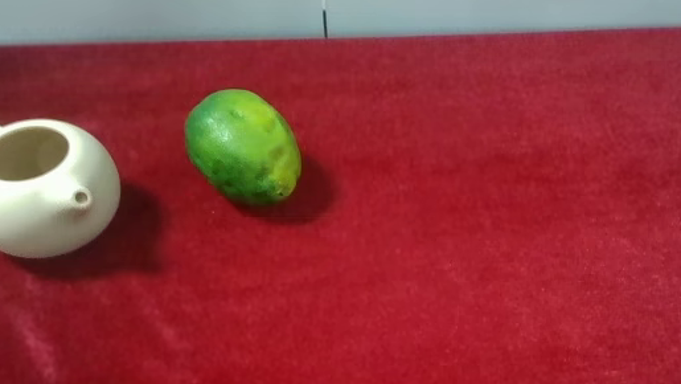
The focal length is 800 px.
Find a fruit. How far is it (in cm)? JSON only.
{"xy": [241, 146], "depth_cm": 49.1}
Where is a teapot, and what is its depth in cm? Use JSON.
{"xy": [45, 188], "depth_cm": 45.1}
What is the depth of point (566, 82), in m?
0.636
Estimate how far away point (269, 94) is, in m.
0.608
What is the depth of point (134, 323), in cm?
46.5
